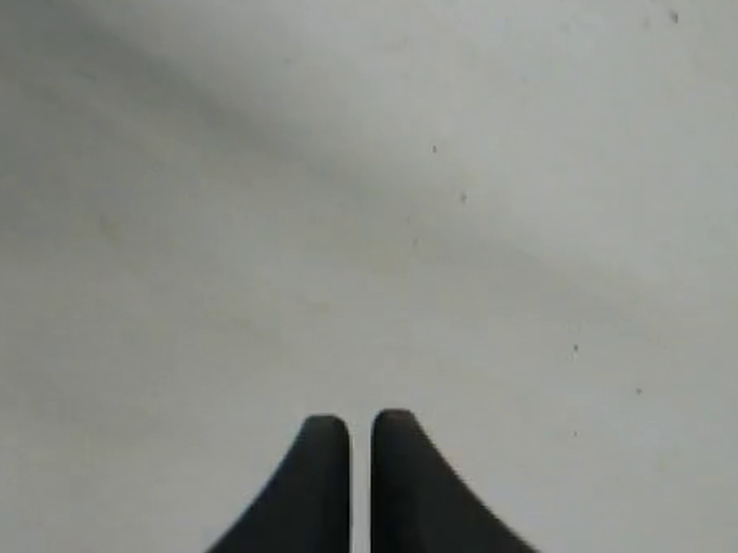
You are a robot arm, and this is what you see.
- How far off is the point at column 557, row 44 from whoever took this picture?
Options: 3 inches | 7 inches | 2 inches
- 7 inches
- From the camera, how far is the point at column 115, row 188?
Options: 23 inches | 7 inches | 12 inches | 3 inches
- 7 inches
- Tell me the distance from the camera to the point at column 562, row 442.
Options: 18 inches | 10 inches
- 10 inches
- Which is the far one, the point at column 673, row 105 or the point at column 737, row 320?
Options: the point at column 673, row 105 | the point at column 737, row 320
- the point at column 737, row 320
